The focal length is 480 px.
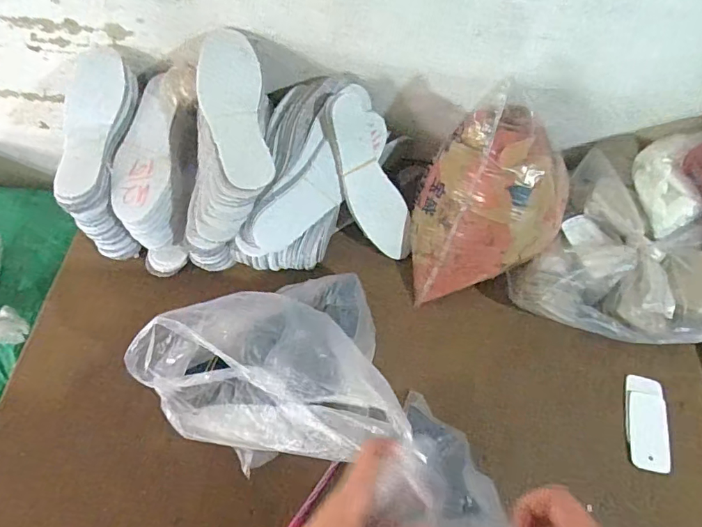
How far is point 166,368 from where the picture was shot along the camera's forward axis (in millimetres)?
581

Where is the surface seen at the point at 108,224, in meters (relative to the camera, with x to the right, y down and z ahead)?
(-0.357, -0.057, 0.702)

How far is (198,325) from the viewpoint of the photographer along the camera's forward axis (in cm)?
59.5

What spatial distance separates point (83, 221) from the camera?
0.682 metres

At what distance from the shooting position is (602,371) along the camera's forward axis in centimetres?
71.4

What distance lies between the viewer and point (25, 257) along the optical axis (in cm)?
105.0

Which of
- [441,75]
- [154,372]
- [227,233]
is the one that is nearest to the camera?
[154,372]

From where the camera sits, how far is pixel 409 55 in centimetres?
70.8

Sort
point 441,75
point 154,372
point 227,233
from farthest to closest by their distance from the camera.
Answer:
point 441,75 → point 227,233 → point 154,372

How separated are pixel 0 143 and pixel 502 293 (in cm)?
108.8

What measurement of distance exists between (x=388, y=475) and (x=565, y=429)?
426 mm

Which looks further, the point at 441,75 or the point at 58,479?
the point at 441,75

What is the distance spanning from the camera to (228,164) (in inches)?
23.36

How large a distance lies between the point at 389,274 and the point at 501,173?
0.231m

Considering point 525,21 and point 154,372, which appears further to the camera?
point 525,21

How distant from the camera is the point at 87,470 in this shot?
0.624 metres

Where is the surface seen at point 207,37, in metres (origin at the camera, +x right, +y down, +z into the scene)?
(-0.206, -0.325, 0.688)

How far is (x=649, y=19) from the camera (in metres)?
0.647

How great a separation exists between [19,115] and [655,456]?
49.11 inches

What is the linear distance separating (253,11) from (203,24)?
84 mm

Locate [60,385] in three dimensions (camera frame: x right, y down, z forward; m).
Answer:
(-0.403, 0.168, 0.661)

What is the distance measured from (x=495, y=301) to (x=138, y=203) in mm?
554

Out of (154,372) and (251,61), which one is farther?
(251,61)
